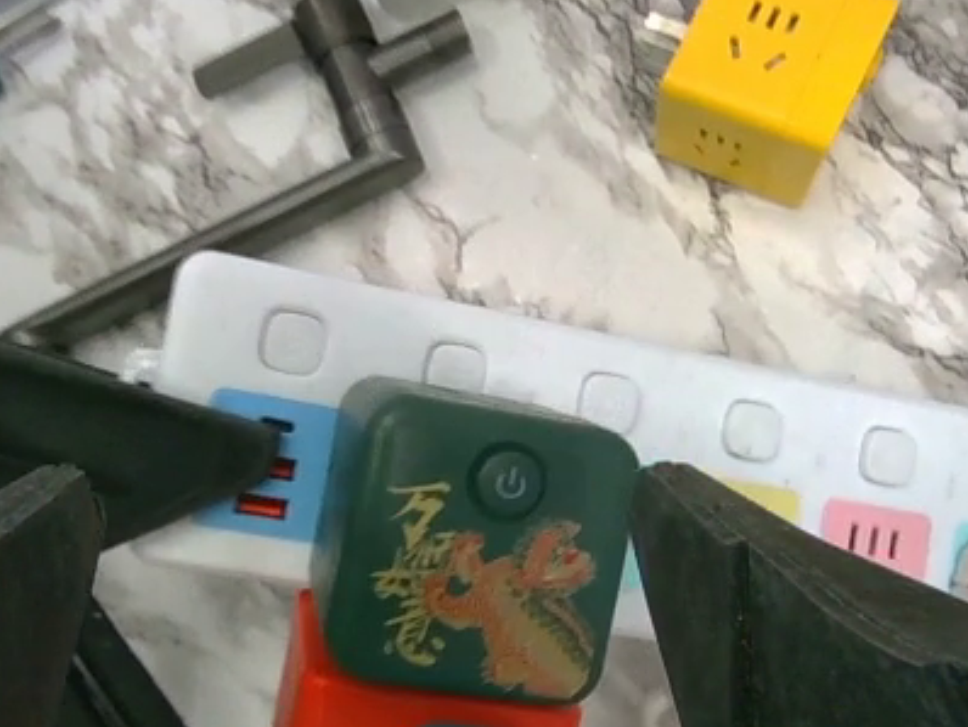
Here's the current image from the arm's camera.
**If the white power strip is moved to line up with the still gripper, must that move be to the right?
[A] Yes
[B] No**
[B]

**which way does the dark green cube plug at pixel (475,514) need to move to get to the white power strip? left or right?
[A] right
[B] left**
[A]

